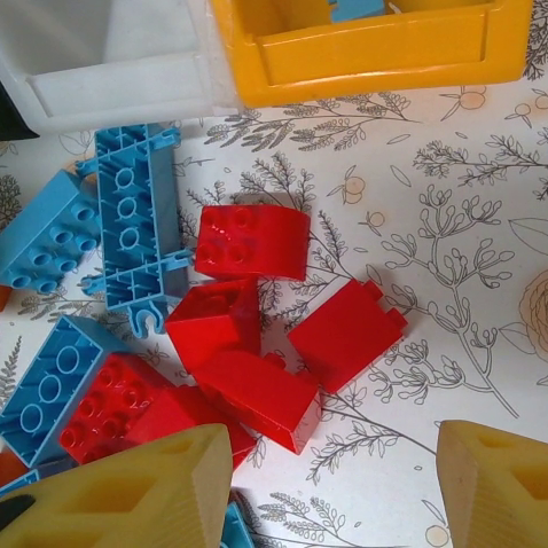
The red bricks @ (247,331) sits eleven centimetres from the gripper's fingertips.
